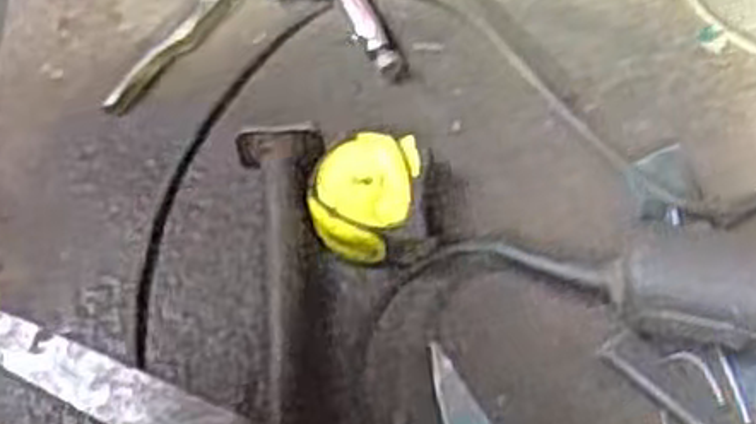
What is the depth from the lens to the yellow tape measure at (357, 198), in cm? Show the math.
Edges: (364, 132), (364, 266)
Real size parallel to the image plane ≈ 7.2 cm
Size in pixels = 266 - 132 = 134 px
Focal length ≈ 1250 px
Distance = focal length · real size / size in pixels = 1250 · 7.2 / 134 = 67.2 cm
